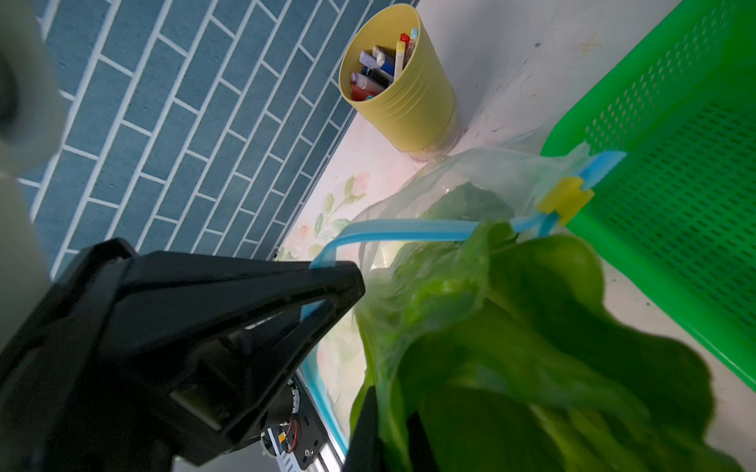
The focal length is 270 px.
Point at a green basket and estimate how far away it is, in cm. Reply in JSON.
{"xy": [667, 218], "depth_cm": 25.6}
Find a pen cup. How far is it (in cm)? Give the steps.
Position in the image: (410, 112)
Opposite edges: (354, 107), (442, 68)
Size in pixels = sqrt((442 - 354)**2 + (107 - 68)**2) = 96 px
Physical size ~ 11.5 cm
Depth = focal length * physical size / size in pixels = 270 * 11.5 / 96 = 32.3 cm
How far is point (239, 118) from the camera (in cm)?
47.7
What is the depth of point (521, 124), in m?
0.36
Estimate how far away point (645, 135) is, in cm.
26.9
